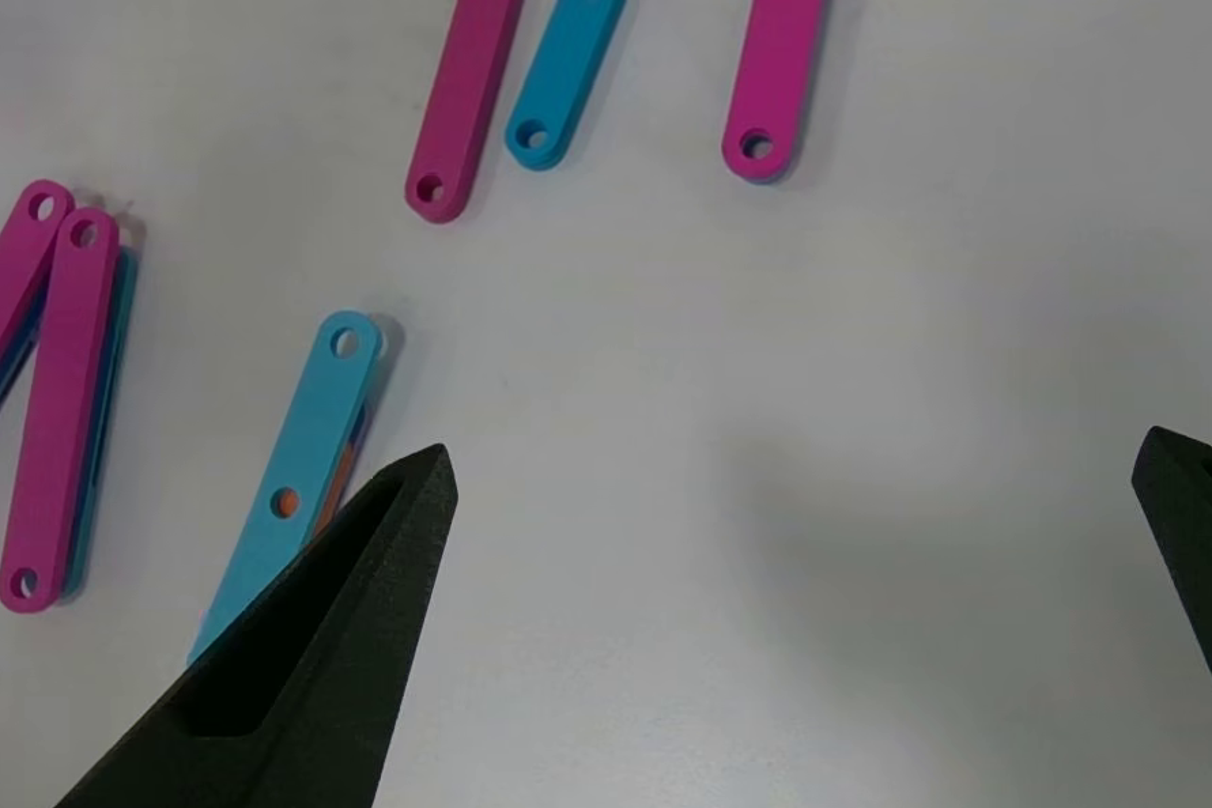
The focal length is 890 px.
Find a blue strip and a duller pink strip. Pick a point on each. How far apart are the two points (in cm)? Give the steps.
Blue strip: pixel (548, 124), depth ~ 26.5 cm
Duller pink strip: pixel (83, 270), depth ~ 27.8 cm
Gap across the image ~ 15.6 cm
Depth gap = 27.8 - 26.5 = 1.3 cm
Distance = sqrt(gap across the image**2 + depth gap**2) = sqrt(15.6**2 + 1.3**2) = 15.7 cm
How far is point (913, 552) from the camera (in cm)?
23.8
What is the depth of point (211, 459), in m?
0.276
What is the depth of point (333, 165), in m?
0.285
